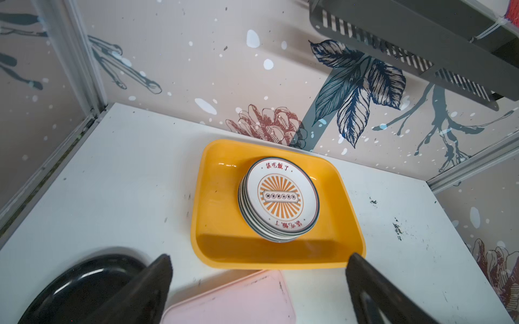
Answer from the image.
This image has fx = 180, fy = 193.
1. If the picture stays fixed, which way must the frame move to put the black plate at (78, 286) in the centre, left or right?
left
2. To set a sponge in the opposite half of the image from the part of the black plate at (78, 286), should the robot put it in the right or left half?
right
